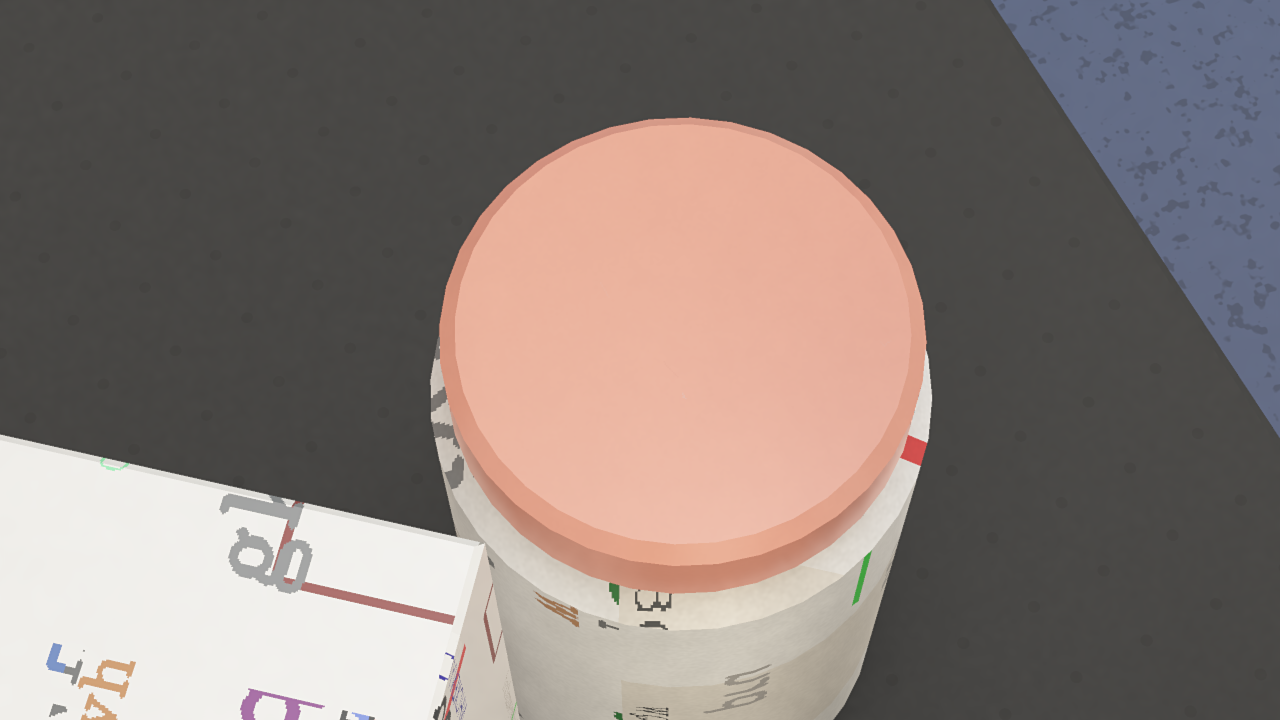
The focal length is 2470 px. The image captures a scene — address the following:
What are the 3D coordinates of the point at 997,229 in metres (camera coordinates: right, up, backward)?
(0.063, 0.023, -0.435)

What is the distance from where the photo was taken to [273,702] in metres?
0.231

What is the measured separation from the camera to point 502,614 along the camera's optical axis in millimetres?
336

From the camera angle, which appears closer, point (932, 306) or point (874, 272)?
point (874, 272)

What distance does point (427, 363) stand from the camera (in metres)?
0.426

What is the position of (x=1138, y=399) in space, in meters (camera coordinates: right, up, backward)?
(0.085, -0.007, -0.423)

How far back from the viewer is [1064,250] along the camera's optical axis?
0.434 meters

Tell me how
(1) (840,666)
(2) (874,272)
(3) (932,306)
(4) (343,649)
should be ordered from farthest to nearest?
(3) (932,306) > (1) (840,666) > (2) (874,272) > (4) (343,649)

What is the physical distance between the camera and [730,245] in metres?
0.303

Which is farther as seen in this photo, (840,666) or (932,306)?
(932,306)

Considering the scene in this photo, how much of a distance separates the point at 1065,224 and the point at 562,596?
16.4cm

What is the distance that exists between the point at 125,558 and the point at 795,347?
9.3 cm

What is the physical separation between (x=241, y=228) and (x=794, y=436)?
172mm

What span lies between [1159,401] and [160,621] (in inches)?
9.14

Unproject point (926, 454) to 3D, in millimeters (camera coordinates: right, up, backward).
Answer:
(49, -16, -419)

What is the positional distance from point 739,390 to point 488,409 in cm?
3.0

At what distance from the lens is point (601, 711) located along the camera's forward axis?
0.349m

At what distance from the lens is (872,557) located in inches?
12.34

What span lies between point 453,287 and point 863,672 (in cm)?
13.3

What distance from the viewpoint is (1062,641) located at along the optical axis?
40.7 cm

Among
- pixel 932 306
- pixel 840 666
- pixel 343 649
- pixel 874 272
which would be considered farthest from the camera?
pixel 932 306

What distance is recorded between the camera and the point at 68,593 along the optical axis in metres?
0.236
